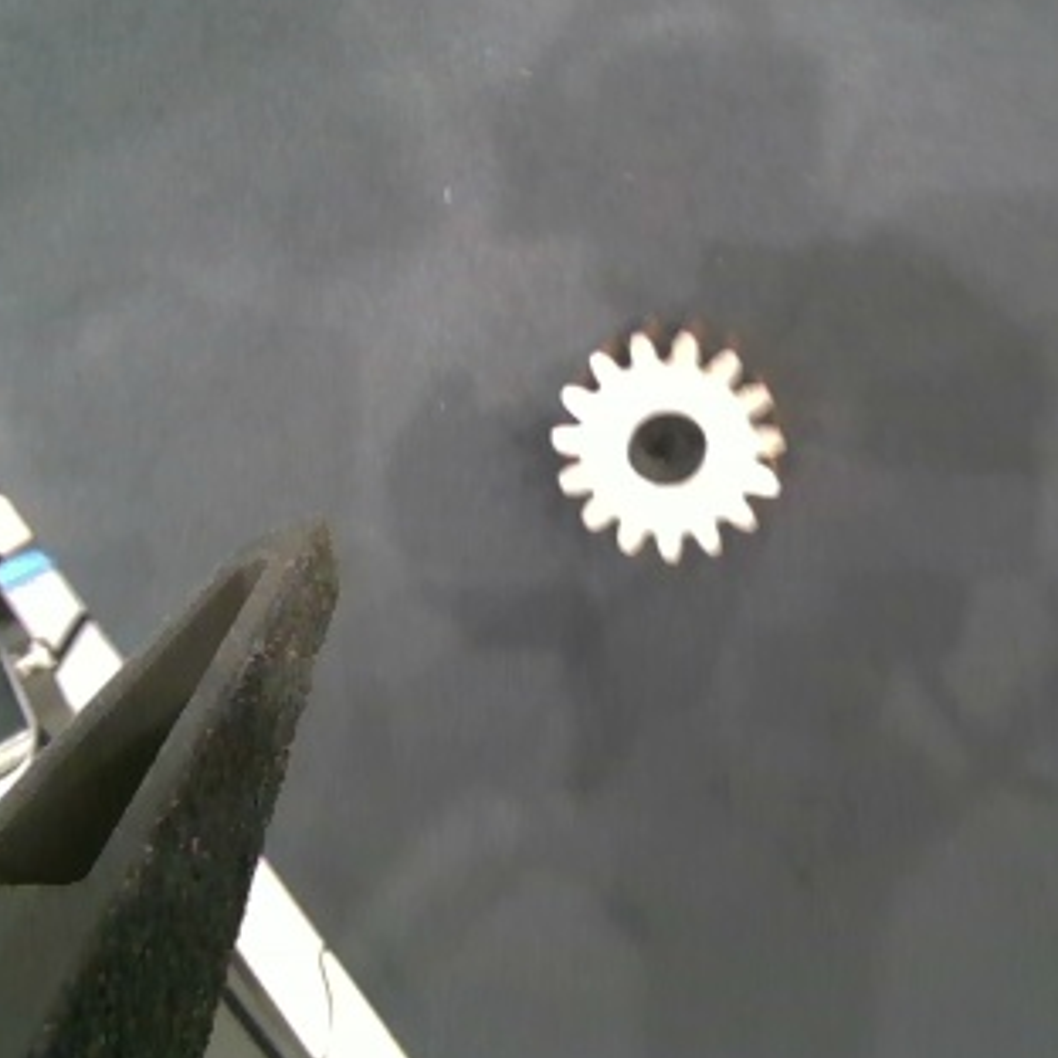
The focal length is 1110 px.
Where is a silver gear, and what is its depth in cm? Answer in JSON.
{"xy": [666, 388], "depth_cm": 19.8}
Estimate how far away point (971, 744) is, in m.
0.250
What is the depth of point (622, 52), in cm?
20.0
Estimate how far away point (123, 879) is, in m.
0.077
